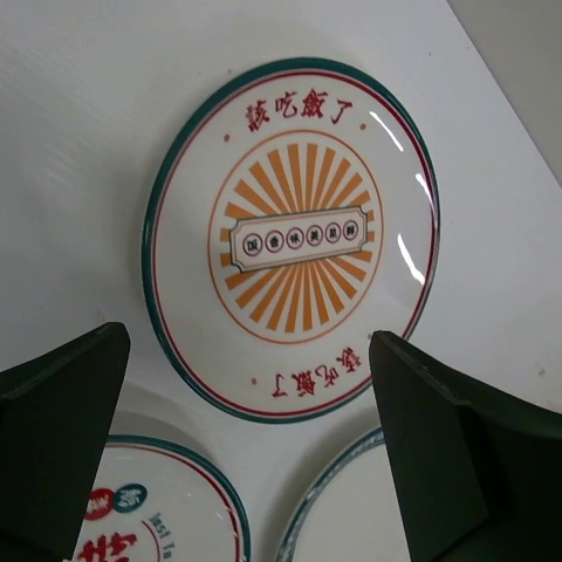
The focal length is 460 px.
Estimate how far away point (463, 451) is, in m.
0.079
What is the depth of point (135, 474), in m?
0.234
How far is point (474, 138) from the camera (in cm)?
33.7
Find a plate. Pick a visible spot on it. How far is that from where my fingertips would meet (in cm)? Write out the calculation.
Where the fingertips would meet: at (245, 336), depth: about 14.9 cm
Plate: at (292, 233), depth: about 26.4 cm
Ahead = object depth - fingertip depth = 26.4 - 14.9 = 11.5 cm
Right of the fingertips: about 2.2 cm
Down from the fingertips: about -4.6 cm
Distance = sqrt(ahead^2 + right^2 + down^2) = sqrt(11.5^2 + 2.2^2 + (-4.6)^2) = 12.6 cm
